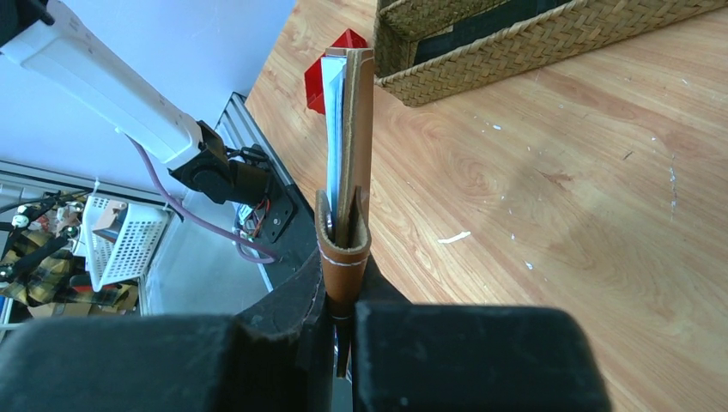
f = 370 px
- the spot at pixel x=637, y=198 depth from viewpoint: 9.6 in
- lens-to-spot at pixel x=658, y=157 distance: 9.5 in
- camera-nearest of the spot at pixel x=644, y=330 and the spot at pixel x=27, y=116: the spot at pixel x=644, y=330
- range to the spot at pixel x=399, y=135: 16.3 in
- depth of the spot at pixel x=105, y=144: 28.4 in
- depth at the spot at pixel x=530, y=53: 11.4 in
